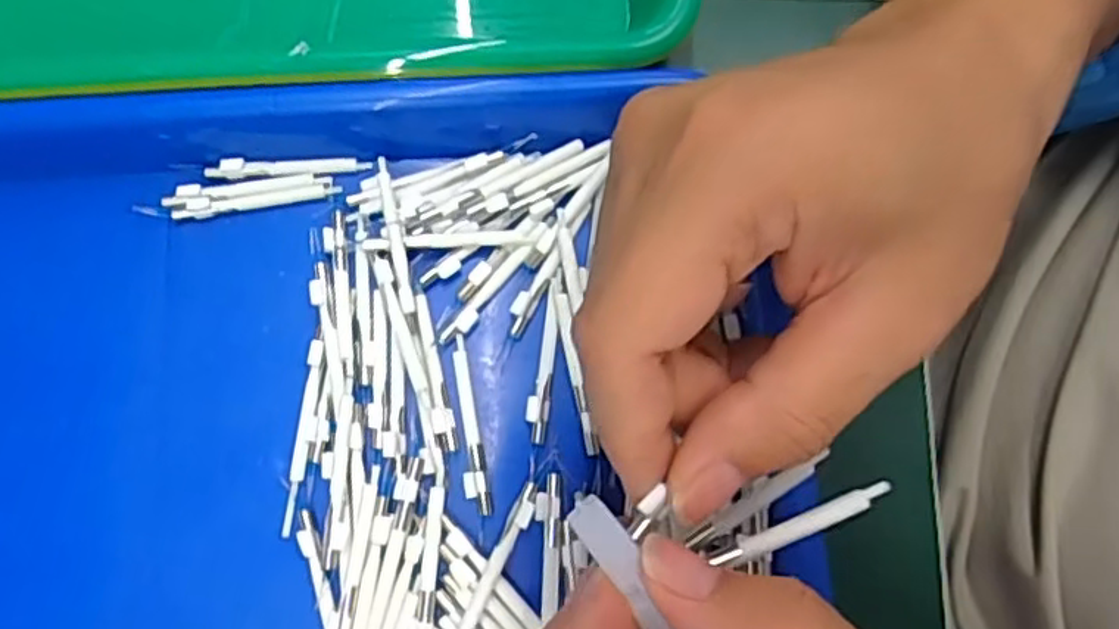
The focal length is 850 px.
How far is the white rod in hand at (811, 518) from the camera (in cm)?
20.1
